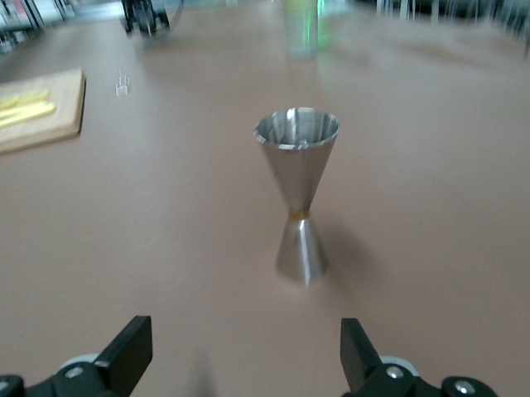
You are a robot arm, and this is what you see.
**which direction should the robot hand go, and how much, to face the jigger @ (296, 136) straight on
(in m) Count right and up as positive.**
(0.028, 0.098)

**Give the along-axis distance from the fingertip plane to the jigger. (in m)**
0.037

